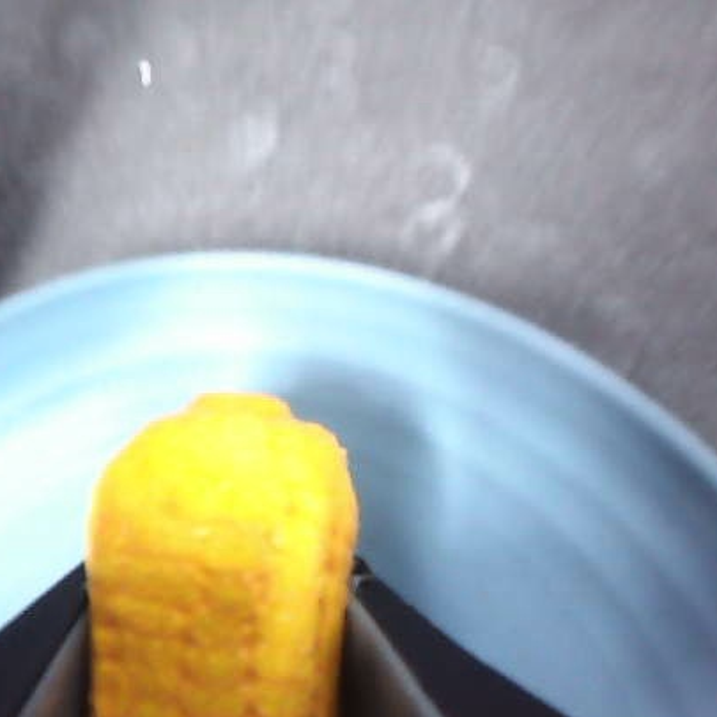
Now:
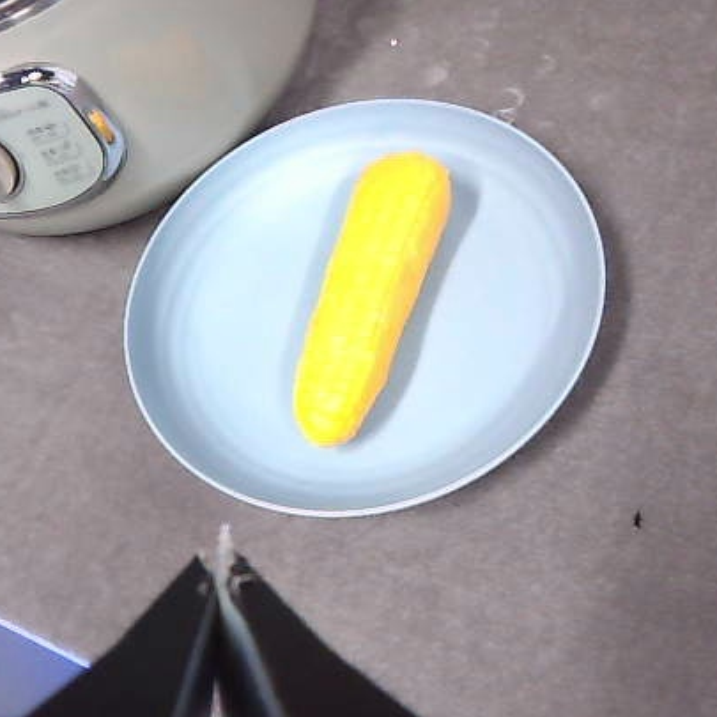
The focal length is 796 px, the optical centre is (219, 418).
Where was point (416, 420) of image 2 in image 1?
out of view
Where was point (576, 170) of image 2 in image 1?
[661, 356]
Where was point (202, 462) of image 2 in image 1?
out of view
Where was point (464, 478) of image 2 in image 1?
out of view
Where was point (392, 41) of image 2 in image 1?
[141, 70]
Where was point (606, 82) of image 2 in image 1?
[660, 100]
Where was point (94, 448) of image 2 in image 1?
out of view
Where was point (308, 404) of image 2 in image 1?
out of view
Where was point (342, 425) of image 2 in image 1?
out of view
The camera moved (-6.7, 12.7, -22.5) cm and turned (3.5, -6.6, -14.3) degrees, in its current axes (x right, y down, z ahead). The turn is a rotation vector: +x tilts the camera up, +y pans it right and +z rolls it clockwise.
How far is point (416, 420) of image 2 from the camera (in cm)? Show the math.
Match in image 1: out of view, so can't triangulate
Depth ≈ 32.4 cm
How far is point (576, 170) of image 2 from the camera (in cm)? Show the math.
Match in image 1: (661, 356)
Lens distortion: small
Without the rotation = (661, 356) rotated by (-3.5, 6.6, 14.3) degrees = (785, 533)
Disparity in y = 533 − 170 = 363 px
Pixels from centre = 533 − 418 = 115 px
Depth = (focal length × move down − pixels from centre × move ahead) / disparity = (796 × 12.7 − 115 × (-22.5)) / 363 = (10109.2 − (-2587.5)) / 363 = 12696.7 / 363 = 35.0 cm
